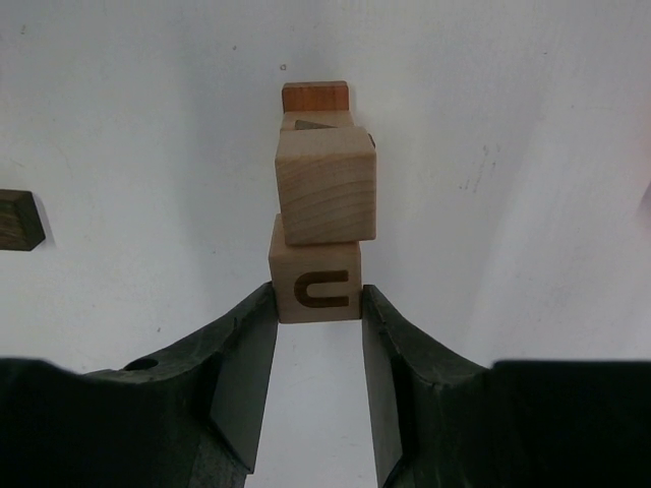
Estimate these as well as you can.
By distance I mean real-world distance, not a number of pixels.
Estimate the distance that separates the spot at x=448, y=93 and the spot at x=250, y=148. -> 4.0 in
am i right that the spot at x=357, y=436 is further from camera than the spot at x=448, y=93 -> Yes
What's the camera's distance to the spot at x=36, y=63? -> 7.0 in
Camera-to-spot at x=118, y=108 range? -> 7.4 in
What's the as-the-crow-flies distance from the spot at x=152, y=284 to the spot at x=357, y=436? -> 8.3 in
